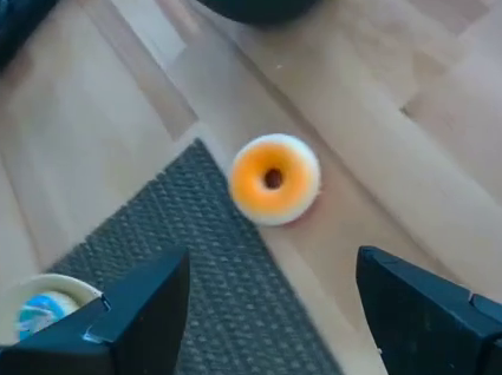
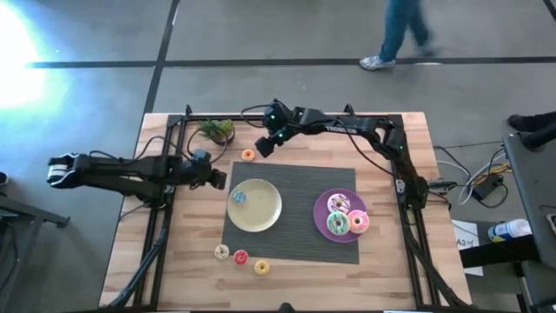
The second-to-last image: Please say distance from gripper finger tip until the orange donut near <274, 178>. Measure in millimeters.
About 101 mm.
